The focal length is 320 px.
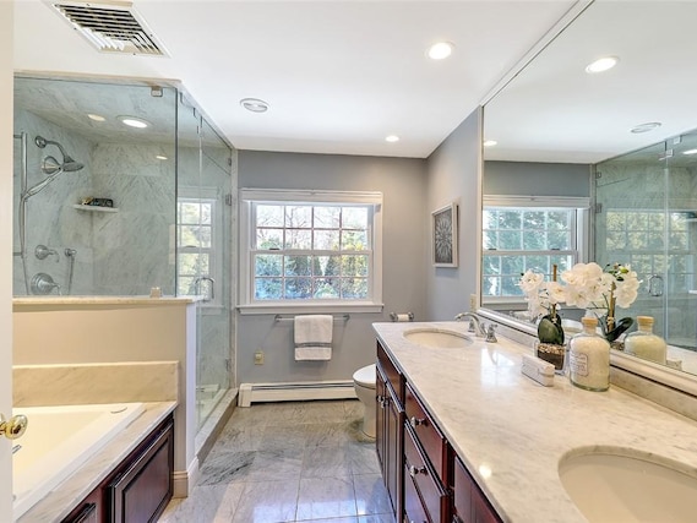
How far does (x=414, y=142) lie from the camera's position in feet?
8.84

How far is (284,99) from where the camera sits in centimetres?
204

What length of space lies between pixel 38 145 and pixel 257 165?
144cm

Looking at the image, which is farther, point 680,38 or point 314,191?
point 314,191

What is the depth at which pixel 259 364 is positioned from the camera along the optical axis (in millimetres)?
2983

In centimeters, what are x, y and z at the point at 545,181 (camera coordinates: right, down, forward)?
(100, -40, 159)

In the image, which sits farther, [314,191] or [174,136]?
[314,191]

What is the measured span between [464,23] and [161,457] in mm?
2456

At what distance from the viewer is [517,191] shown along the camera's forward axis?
177 centimetres

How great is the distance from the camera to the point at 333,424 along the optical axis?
2.55 m

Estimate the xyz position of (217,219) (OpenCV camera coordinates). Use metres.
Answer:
(-1.08, -0.35, 2.73)

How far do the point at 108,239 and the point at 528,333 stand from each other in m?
2.75

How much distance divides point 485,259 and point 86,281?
2.51 m

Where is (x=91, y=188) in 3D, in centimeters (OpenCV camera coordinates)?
(-186, -53, 243)

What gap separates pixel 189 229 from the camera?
227cm

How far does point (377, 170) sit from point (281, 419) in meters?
2.34

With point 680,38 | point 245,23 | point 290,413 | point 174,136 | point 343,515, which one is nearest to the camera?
point 680,38

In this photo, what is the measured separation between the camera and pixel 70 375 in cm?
170

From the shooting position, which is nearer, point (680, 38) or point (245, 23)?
point (680, 38)

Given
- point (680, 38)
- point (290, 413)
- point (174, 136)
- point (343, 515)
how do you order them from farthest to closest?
point (290, 413) → point (174, 136) → point (343, 515) → point (680, 38)

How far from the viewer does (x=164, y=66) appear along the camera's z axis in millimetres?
1757

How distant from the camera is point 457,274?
7.70 feet

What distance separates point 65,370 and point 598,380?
2348 mm
